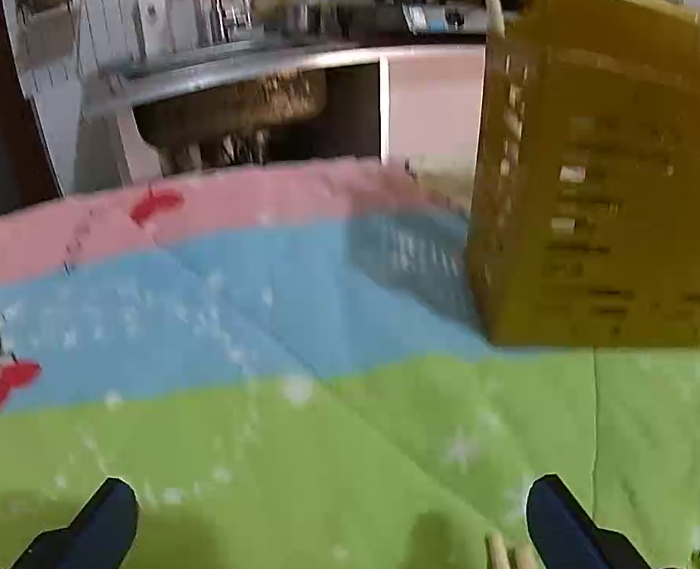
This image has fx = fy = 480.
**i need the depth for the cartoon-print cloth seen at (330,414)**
Depth: 17.5 centimetres.

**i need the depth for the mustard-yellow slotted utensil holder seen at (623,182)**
Depth: 15.8 centimetres.

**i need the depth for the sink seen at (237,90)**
Depth: 92.6 centimetres.

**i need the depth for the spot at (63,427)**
Depth: 16.7 centimetres.

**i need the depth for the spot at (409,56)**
Depth: 98.1 centimetres.

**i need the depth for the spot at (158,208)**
Depth: 30.9 centimetres.

